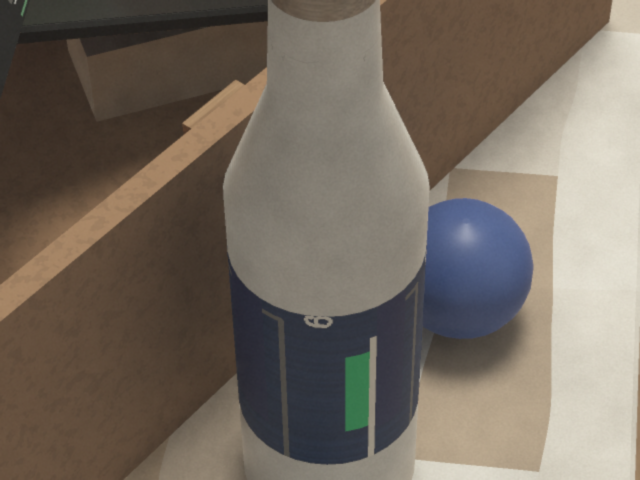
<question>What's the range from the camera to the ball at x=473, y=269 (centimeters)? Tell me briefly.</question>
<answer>About 60.4 cm.</answer>
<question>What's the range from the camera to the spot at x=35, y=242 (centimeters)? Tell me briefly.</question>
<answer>About 67.1 cm.</answer>
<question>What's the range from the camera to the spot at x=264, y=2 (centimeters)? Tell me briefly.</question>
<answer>About 67.9 cm.</answer>
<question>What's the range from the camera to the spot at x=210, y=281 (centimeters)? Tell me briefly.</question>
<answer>About 58.2 cm.</answer>
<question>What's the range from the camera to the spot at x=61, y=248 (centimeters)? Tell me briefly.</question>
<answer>About 51.2 cm.</answer>
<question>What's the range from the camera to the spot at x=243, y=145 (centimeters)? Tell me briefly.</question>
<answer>About 48.8 cm.</answer>
